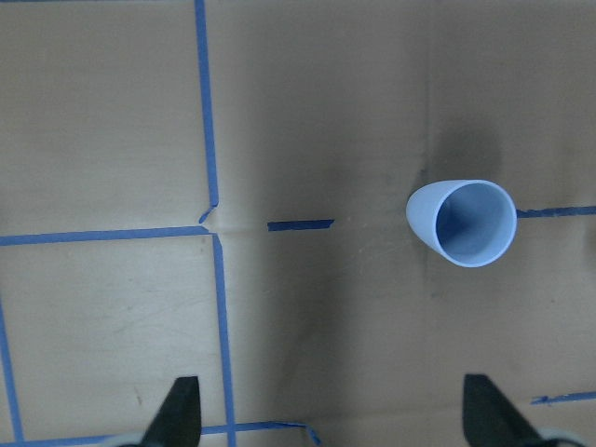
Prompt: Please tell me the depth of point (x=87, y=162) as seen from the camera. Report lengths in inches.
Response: Somewhere near 17.4 inches.

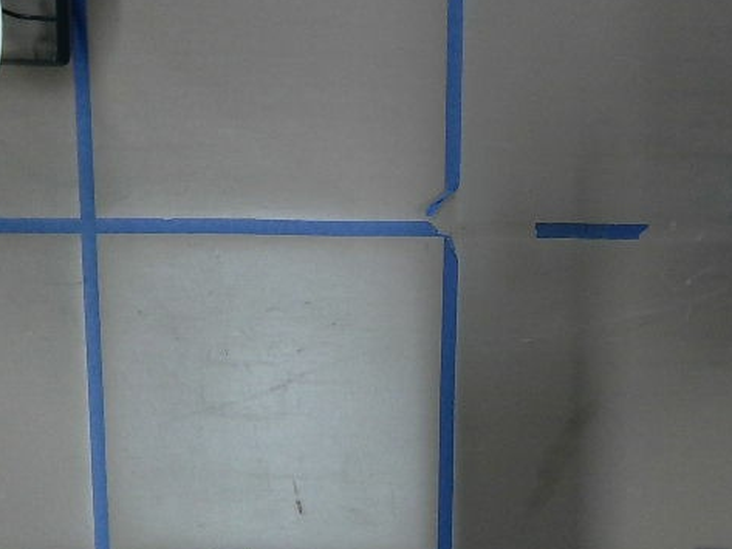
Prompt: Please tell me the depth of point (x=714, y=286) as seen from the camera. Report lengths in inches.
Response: Somewhere near 18.1 inches.

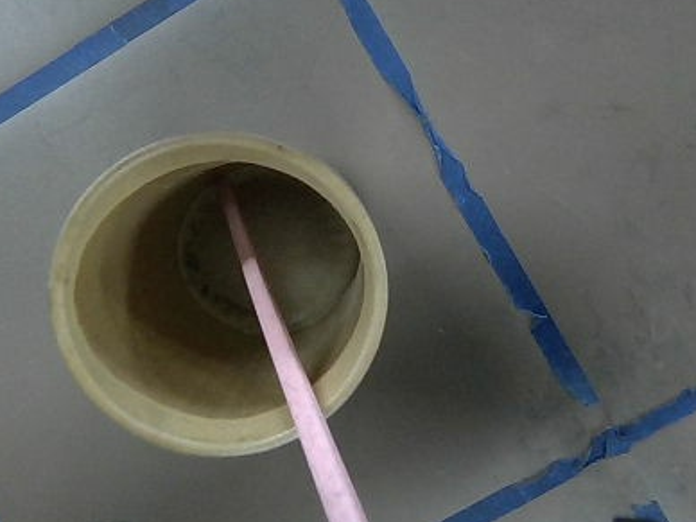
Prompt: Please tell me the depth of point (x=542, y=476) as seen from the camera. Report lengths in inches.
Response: Somewhere near 13.3 inches.

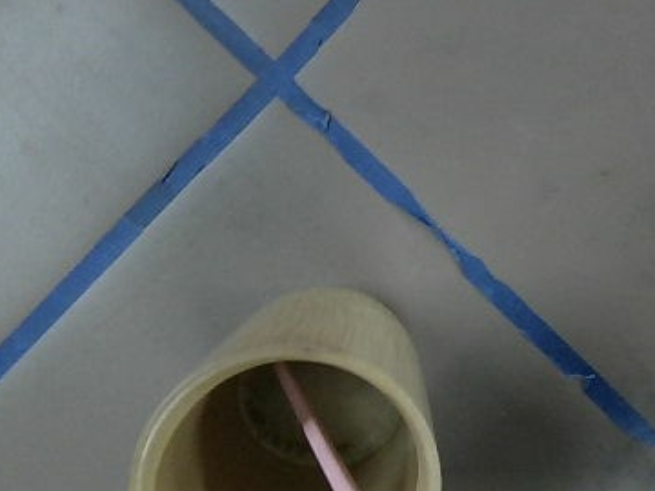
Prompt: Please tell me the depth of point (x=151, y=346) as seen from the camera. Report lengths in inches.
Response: Somewhere near 14.1 inches.

